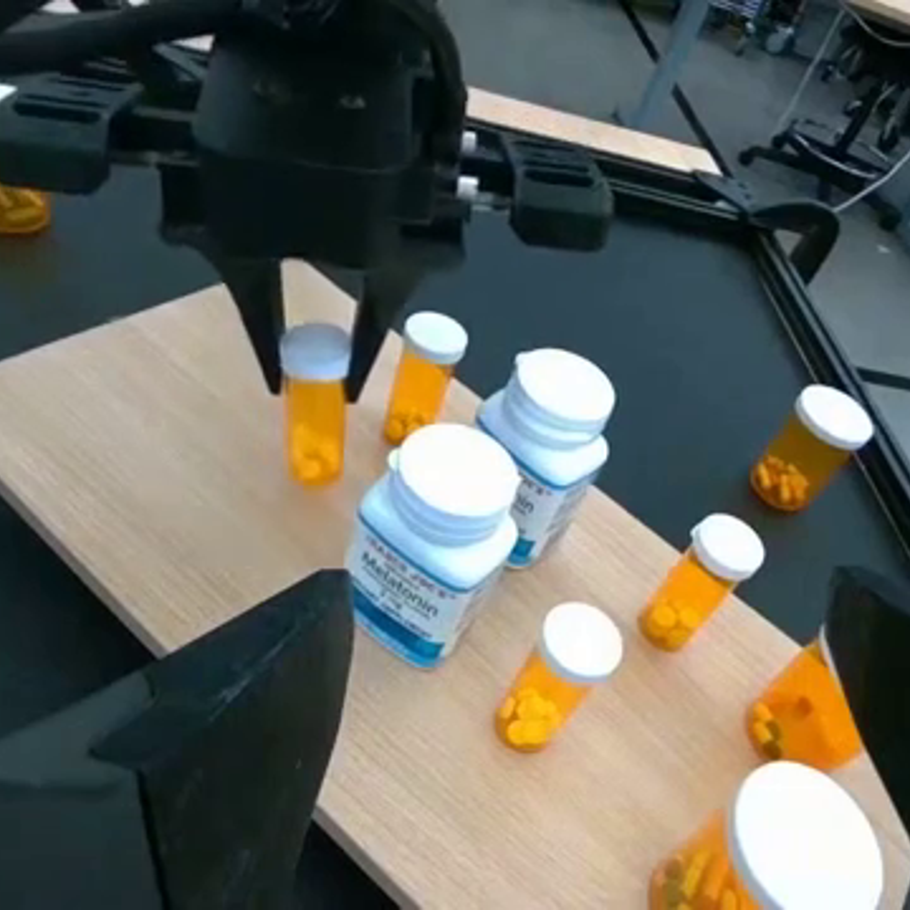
Using only one horizontal arrow key, which one, left or right, walks a crosshair from the white cap at 805,855 onto the white bottle at 436,532?
Answer:
left
If I stand where the camera is, which way do I move my hand to go from the white cap at 805,855 to the white bottle at 436,532, right or left?
Answer:
left
If the gripper always grabs whichever remaining object is closest to the camera, would it grab the white bottle at 436,532 earlier than the small orange bottle at 827,430?
Answer:
yes
